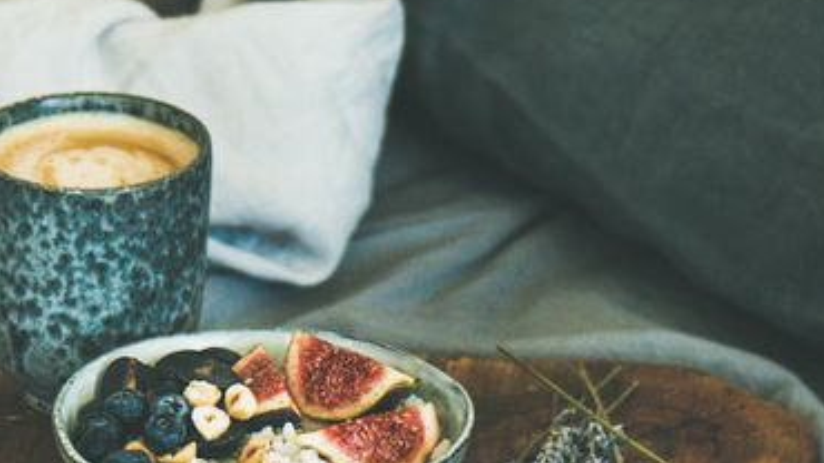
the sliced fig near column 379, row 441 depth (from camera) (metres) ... 1.099
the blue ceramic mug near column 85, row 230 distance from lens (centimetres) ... 114.9
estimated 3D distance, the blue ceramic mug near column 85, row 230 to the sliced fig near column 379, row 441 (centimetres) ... 13.9
